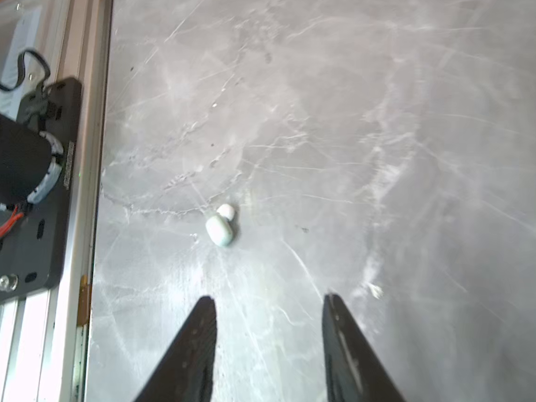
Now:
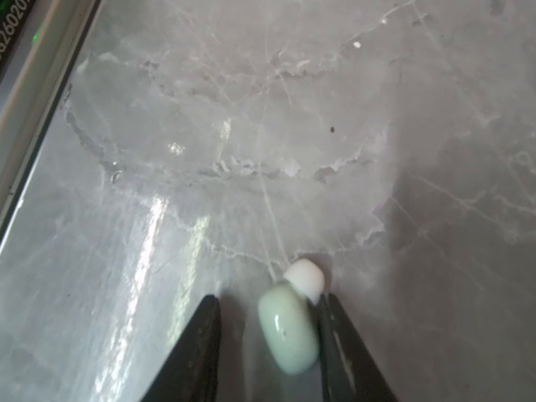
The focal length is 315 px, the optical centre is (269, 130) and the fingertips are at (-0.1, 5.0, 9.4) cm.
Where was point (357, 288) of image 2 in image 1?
[236, 199]
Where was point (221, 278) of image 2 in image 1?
[184, 222]
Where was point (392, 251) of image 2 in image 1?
[246, 179]
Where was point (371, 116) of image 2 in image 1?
[227, 131]
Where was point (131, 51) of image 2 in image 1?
[122, 156]
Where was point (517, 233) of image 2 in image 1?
[292, 147]
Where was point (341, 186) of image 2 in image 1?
[221, 165]
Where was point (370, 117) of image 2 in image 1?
[226, 132]
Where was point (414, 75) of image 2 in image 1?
[240, 105]
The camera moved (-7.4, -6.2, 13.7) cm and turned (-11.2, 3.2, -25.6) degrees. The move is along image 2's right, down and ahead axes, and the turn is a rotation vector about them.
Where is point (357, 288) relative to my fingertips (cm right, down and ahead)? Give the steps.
In image 1: (236, 199)
Lens distortion: small
Corrected for the turn = (236, 199) rotated by (11.2, -3.2, 25.6) degrees = (206, 114)
Disparity in y = 114 - 288 = -174 px
Pixels from centre = 114 - 130 = -16 px
Depth = (focal length * move down - pixels from centre * move ahead) / disparity = (315 * (-6.2) - (-16) * 13.7) / (-174) = (-1953 - (-219.2)) / (-174) = -1733.8 / (-174) = 10.0 cm
Right of the camera ≈ 2.8 cm
Down from the camera ≈ 4.7 cm
Offset = (right, down, depth) - fingertips = (2.8, 4.7, 10.0) - (-0.1, 5.0, 9.4) = (2.9, -0.3, 0.6) cm
Between the fingers? maybe
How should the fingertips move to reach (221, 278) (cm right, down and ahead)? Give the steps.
In image 1: (184, 222)
Lens distortion: small
Corrected for the turn = (184, 222) rotated by (11.2, -3.2, 25.6) degrees = (150, 112)
Disparity in y = 112 - 278 = -166 px
Pixels from centre = 112 - 130 = -18 px
Depth = (focal length * move down - pixels from centre * move ahead) / disparity = (315 * (-6.2) - (-18) * 13.7) / (-166) = (-1953 - (-246.6)) / (-166) = -1706.4 / (-166) = 10.3 cm
Right of the camera ≈ -1.6 cm
Down from the camera ≈ 4.5 cm
Offset = (right, down, depth) - fingertips = (-1.6, 4.5, 10.3) - (-0.1, 5.0, 9.4) = (-1.5, -0.5, 0.9) cm
Between the fingers? maybe
